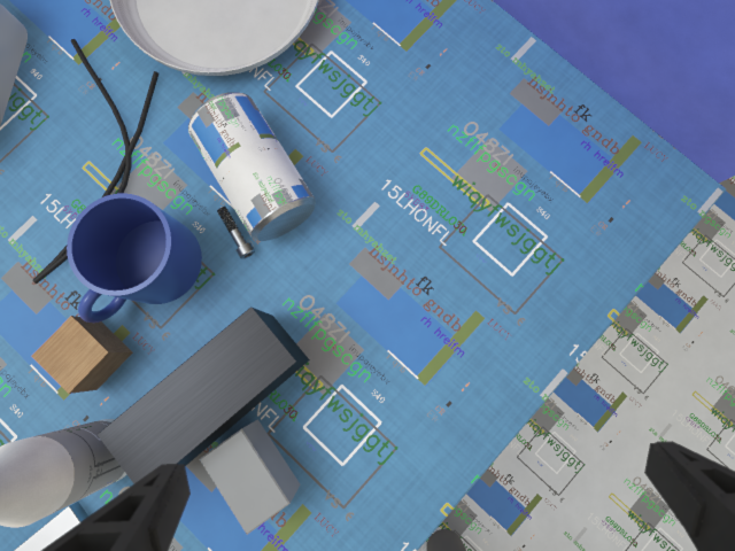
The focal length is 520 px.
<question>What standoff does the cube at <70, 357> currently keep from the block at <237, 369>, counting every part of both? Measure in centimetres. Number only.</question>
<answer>5</answer>
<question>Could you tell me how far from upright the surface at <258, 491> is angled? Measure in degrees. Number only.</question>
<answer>90</answer>
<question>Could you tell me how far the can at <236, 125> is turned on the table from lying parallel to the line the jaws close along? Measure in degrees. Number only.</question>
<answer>61</answer>
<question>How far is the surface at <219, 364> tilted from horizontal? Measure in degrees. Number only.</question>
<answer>0</answer>
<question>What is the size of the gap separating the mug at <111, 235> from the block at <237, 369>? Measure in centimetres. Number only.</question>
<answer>7</answer>
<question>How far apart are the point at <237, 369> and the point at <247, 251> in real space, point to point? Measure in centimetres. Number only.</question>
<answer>13</answer>
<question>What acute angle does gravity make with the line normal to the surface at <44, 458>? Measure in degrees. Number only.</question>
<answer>66</answer>
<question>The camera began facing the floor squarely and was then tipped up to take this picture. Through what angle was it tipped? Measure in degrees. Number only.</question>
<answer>9</answer>
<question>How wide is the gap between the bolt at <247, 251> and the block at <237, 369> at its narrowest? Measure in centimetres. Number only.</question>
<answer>6</answer>
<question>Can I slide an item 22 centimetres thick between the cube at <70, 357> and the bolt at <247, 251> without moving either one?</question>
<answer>no</answer>
